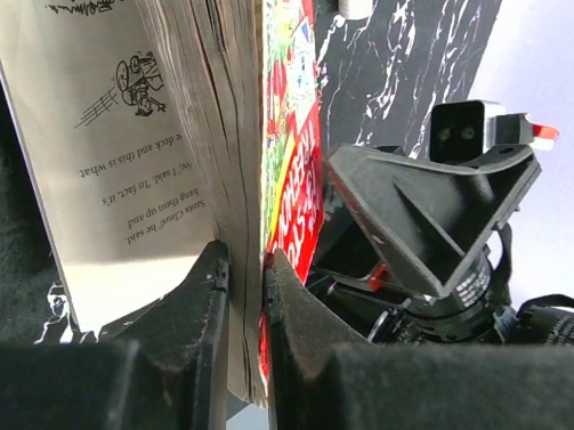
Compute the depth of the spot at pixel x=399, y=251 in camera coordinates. Close to 8.4 in.
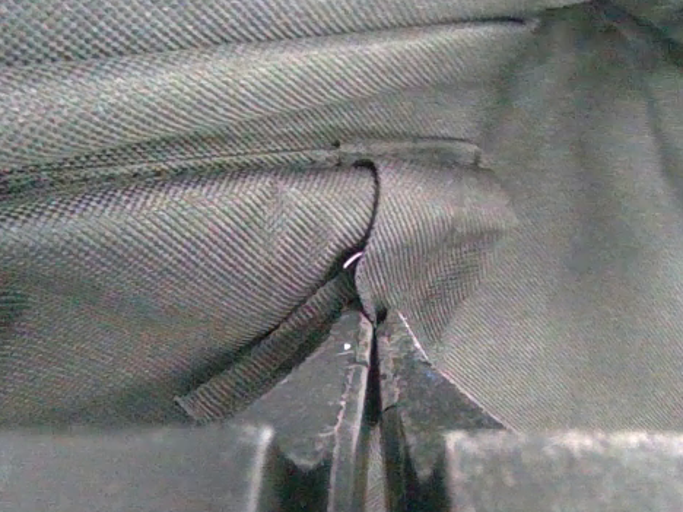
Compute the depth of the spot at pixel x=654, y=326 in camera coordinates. Close to 7.6 in.
